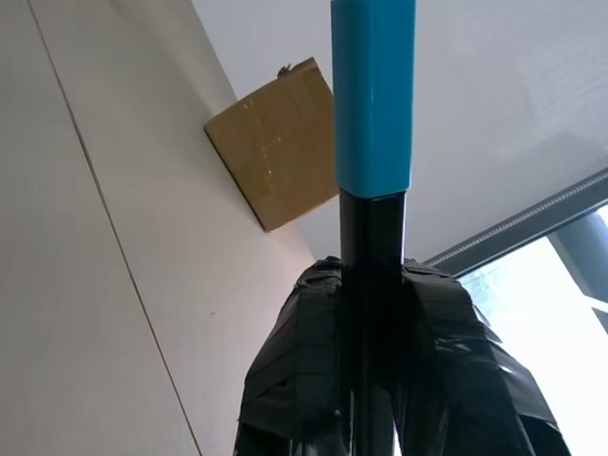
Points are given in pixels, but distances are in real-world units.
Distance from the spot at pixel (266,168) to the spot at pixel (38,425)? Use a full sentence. The distance from the spot at pixel (38,425) to the spot at pixel (266,168) is 34cm.
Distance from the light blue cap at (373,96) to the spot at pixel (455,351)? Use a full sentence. The distance from the spot at pixel (455,351) to the light blue cap at (373,96) is 4cm.
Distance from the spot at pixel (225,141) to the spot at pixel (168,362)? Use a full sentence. The distance from the spot at pixel (168,362) to the spot at pixel (225,141) is 28cm.
